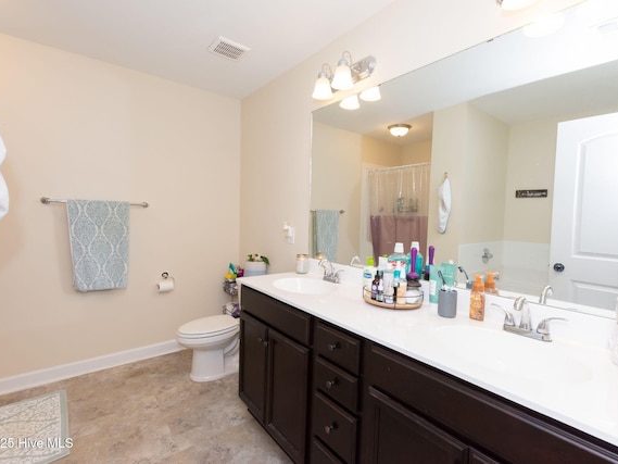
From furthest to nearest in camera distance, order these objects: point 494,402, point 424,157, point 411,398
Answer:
point 424,157 > point 411,398 > point 494,402

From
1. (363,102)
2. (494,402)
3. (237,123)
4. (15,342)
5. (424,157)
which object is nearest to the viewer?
(494,402)

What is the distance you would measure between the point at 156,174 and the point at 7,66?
1.10m

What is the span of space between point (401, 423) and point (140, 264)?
8.14ft

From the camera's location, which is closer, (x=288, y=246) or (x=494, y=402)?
(x=494, y=402)

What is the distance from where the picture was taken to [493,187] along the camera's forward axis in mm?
1300

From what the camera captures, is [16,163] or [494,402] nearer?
[494,402]

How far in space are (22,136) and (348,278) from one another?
246 cm

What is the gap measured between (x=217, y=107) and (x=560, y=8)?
8.74ft

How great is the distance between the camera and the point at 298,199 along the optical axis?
2359mm

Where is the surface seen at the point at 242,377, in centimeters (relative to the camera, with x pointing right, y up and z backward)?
(-41, -92, -194)

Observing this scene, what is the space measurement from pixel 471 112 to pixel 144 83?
8.42 feet

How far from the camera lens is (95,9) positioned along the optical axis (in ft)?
5.93

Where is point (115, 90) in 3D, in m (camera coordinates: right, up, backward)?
(-1.55, 1.13, -2.51)

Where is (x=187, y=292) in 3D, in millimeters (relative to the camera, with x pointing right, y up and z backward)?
(-1153, -581, -2948)

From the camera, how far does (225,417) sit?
1.94 metres

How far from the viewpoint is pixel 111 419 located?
1.92 meters

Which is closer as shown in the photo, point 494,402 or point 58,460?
point 494,402

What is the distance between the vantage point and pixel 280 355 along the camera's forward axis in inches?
61.1

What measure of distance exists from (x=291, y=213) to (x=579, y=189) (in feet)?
5.79

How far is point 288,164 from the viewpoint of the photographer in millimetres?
2459

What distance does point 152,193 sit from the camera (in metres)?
2.71

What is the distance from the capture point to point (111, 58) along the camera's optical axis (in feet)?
7.81
